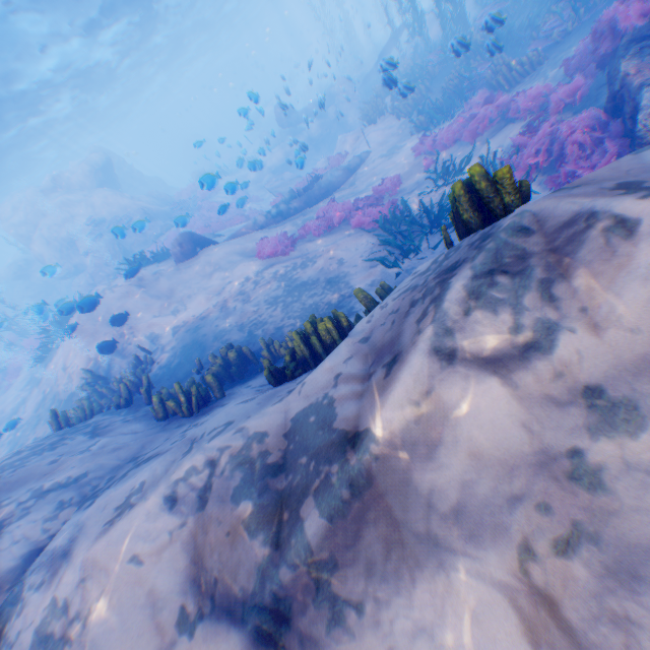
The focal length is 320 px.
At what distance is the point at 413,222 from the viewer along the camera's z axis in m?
8.77

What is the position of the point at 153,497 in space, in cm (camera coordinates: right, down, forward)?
(-145, 146, 276)

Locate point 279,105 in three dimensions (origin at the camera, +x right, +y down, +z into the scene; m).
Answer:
(-1.90, -9.25, 13.67)

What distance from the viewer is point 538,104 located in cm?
888

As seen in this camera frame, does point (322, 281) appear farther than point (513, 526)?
Yes

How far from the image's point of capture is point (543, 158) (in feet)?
24.7

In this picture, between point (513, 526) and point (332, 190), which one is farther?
point (332, 190)

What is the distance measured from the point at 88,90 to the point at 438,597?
4087cm

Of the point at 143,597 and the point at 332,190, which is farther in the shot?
the point at 332,190

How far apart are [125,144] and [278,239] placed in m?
80.6

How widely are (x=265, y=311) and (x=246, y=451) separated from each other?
6823 millimetres

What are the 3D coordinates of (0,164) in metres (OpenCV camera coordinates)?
(-28.53, -14.16, 28.58)

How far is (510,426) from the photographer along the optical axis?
1.69m

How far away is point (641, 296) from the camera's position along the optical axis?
5.13 feet

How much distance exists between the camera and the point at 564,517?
1.53 m

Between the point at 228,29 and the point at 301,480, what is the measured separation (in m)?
63.6

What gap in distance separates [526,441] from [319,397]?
1.56 m

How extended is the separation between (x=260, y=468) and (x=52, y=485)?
13.6 feet

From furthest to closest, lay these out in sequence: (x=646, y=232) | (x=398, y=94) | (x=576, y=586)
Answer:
(x=398, y=94)
(x=646, y=232)
(x=576, y=586)

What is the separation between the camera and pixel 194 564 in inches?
94.0

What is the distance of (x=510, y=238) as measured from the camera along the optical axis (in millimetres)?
2020

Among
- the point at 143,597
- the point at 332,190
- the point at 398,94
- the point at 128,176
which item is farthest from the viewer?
the point at 128,176

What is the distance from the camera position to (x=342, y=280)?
9.07 m
